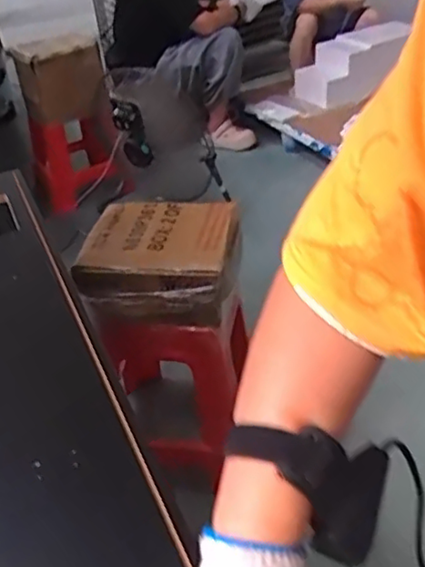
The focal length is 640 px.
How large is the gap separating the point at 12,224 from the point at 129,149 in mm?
1744

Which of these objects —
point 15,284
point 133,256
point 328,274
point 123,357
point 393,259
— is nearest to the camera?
point 393,259

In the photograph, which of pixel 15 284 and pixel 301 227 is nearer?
pixel 301 227

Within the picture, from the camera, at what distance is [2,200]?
3.313ft

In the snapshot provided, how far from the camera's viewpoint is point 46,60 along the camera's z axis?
9.024ft

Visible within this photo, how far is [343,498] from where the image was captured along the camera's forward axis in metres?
0.37

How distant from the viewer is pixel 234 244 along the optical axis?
1308mm

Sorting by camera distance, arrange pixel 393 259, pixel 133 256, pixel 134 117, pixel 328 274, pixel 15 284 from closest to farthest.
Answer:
1. pixel 393 259
2. pixel 328 274
3. pixel 15 284
4. pixel 133 256
5. pixel 134 117

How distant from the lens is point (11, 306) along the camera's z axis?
106.2 centimetres

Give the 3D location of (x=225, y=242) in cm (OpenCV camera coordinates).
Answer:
(2.5, -8.1, 127.3)

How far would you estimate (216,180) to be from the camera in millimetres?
2546

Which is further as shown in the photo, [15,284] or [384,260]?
[15,284]

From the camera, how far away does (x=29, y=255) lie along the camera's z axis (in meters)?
1.06

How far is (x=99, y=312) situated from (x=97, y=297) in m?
0.07

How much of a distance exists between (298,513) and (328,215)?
16.3cm

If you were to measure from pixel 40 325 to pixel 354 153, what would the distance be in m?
0.85

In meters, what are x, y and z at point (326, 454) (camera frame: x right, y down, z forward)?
(0.063, 0.095, 0.351)

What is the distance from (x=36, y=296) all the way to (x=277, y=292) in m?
0.77

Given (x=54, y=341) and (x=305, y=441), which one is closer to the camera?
(x=305, y=441)

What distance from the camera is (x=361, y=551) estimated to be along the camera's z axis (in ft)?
1.20

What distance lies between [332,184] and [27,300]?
0.82 m

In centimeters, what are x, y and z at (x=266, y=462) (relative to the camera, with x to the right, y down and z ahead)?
(3.0, 10.0, 35.1)

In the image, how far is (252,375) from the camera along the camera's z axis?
38.6cm
